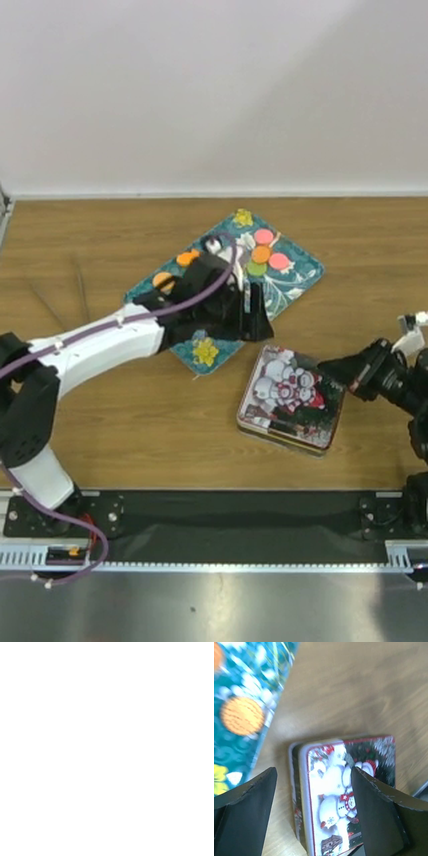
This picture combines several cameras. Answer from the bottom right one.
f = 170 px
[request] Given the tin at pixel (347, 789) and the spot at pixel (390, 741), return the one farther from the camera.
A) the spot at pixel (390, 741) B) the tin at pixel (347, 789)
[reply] A
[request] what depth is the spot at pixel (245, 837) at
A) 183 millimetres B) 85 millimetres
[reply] B
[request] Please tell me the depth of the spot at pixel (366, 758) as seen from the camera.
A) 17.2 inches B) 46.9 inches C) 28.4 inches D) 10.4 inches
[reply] D
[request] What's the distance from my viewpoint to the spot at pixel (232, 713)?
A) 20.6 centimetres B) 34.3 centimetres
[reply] A
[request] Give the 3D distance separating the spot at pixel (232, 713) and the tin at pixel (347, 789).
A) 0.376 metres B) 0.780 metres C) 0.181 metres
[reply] C
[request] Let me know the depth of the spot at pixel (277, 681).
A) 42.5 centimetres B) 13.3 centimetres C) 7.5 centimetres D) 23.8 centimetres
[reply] D
